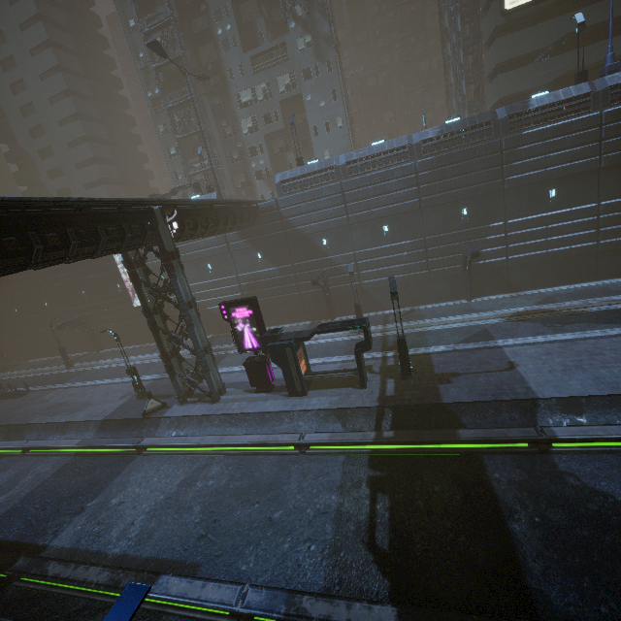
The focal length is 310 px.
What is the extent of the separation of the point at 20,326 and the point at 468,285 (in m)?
54.2

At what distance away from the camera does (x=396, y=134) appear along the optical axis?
56531 millimetres

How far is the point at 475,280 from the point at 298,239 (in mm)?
15910

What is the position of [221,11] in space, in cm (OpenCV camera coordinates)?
(-1046, -3528, 3659)

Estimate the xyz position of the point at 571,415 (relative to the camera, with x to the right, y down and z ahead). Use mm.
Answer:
(10901, 4405, 12992)

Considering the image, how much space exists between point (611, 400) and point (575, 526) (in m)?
6.11

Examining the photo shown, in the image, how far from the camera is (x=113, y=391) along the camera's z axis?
996 inches

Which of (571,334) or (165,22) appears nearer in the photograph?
(571,334)

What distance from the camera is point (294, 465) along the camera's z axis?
1451 centimetres

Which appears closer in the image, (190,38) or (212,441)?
(212,441)

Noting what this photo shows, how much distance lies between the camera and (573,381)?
14.0 m

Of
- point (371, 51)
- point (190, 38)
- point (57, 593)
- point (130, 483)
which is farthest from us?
point (371, 51)

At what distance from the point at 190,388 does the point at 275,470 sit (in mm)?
8359

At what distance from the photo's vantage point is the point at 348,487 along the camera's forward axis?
12648 millimetres

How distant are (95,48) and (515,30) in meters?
61.3

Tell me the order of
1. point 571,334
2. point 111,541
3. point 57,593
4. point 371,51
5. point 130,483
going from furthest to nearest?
point 371,51
point 571,334
point 130,483
point 111,541
point 57,593

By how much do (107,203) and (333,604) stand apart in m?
16.5

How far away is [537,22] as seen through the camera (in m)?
29.6

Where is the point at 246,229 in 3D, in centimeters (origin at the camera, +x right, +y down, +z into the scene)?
(-604, -771, 2953)

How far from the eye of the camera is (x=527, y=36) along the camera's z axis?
2906 cm

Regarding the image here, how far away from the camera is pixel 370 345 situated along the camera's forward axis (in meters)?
16.3

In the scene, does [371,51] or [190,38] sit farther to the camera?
[371,51]

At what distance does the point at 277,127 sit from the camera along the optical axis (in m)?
39.2
